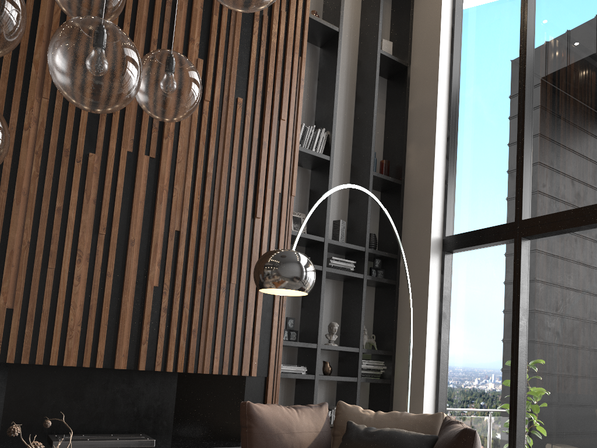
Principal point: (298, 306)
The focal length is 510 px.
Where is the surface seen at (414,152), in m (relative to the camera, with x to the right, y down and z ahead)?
(1.24, -1.65, 5.46)

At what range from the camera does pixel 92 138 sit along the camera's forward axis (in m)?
3.68

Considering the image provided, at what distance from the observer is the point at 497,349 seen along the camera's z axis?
15.1 feet

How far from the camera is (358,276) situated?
512 cm

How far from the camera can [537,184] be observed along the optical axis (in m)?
4.47

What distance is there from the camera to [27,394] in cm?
376

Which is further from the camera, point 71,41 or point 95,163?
point 95,163

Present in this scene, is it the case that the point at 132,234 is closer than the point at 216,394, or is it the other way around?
the point at 132,234

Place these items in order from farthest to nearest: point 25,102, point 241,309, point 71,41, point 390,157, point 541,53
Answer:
point 390,157 > point 541,53 > point 241,309 > point 25,102 > point 71,41

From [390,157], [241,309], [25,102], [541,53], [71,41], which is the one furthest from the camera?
[390,157]

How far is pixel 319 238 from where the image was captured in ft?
16.0

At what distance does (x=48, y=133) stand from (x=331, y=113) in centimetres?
268

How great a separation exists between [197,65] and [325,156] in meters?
1.46

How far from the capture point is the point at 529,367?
4.33 metres

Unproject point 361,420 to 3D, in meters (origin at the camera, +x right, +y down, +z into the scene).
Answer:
(0.43, 0.77, 3.46)

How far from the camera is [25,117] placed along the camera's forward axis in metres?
3.42

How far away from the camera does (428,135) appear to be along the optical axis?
17.4 feet

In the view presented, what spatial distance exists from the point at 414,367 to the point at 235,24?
3.53 meters

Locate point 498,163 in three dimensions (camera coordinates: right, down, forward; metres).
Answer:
(1.90, -1.37, 4.84)

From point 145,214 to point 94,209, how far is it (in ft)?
1.19

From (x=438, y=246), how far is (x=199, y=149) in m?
2.54

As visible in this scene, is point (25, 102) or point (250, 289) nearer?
point (25, 102)

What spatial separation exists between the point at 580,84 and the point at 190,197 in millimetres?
3355
